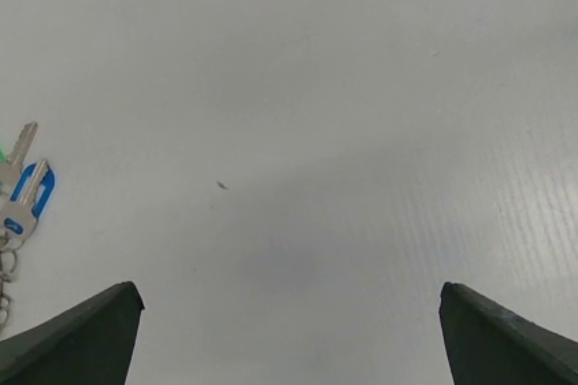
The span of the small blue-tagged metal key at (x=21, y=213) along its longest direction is 2.0 inches.
